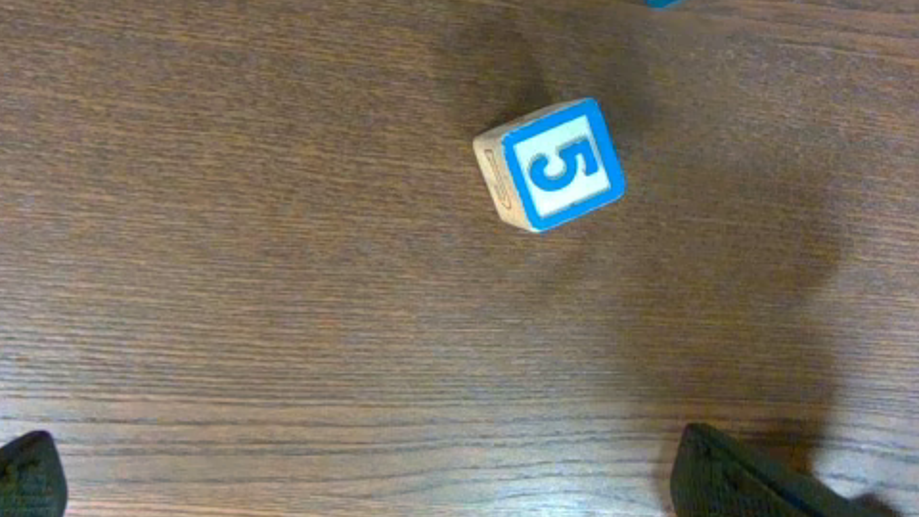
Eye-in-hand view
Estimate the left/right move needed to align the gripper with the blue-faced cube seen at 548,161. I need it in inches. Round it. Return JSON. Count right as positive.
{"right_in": 2}
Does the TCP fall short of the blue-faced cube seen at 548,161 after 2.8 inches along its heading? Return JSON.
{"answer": true}
